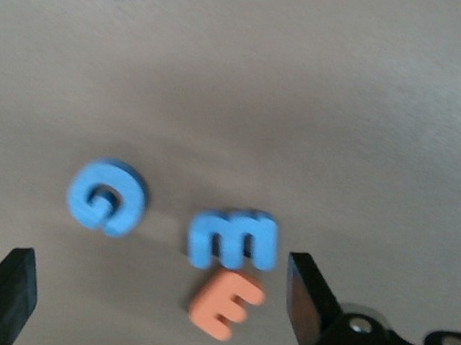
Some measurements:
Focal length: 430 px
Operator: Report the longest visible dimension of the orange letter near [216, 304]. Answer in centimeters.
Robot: 3 cm.
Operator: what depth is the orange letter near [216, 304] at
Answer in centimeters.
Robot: 19 cm.
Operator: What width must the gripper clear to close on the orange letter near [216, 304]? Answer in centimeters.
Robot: 2 cm.
